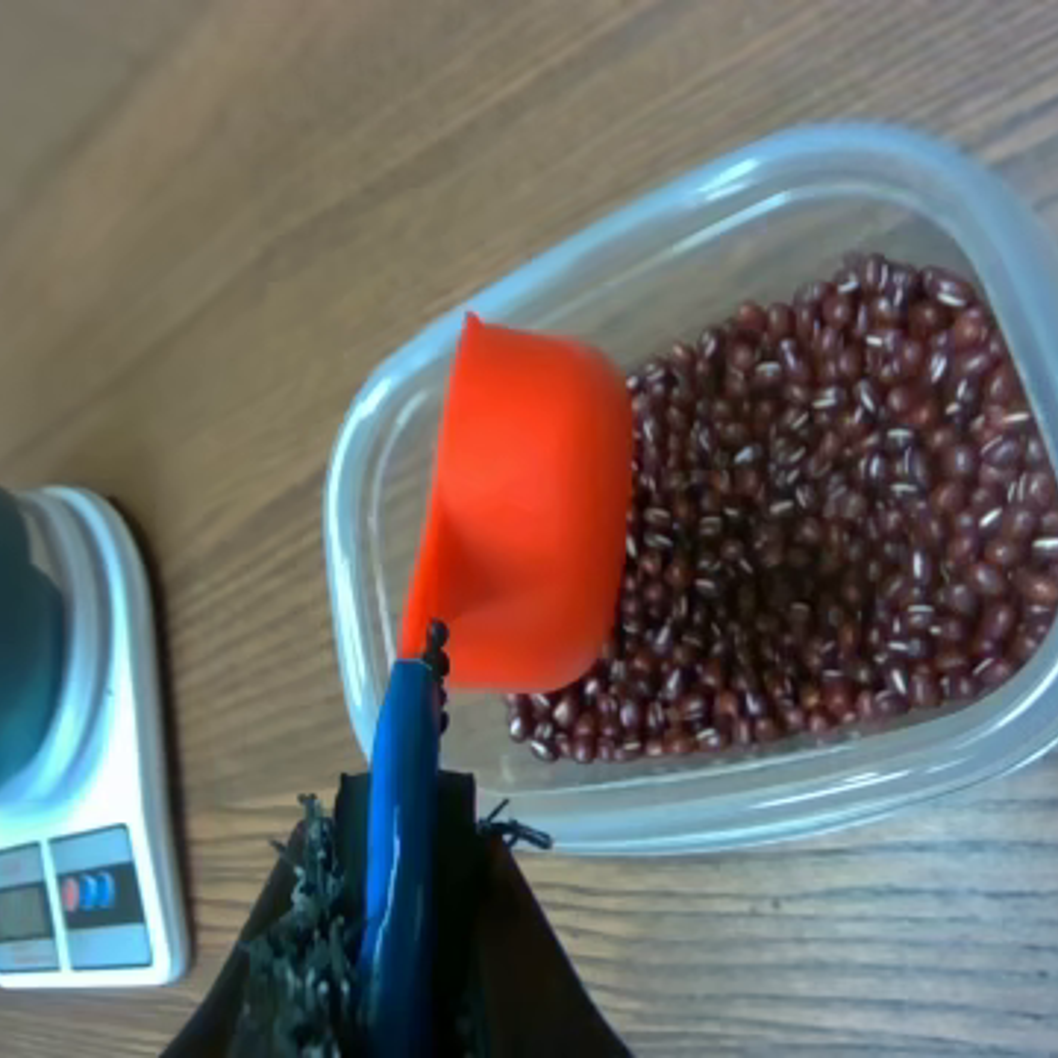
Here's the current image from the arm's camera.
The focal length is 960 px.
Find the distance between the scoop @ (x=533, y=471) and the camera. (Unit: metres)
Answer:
0.139 metres
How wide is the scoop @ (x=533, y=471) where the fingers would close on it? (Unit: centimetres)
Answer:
3.0 centimetres
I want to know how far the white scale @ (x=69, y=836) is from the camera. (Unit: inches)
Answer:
16.0 inches
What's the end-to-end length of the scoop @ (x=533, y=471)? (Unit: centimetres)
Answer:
5.6 centimetres
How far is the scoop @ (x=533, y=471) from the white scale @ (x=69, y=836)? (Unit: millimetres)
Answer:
347 millimetres
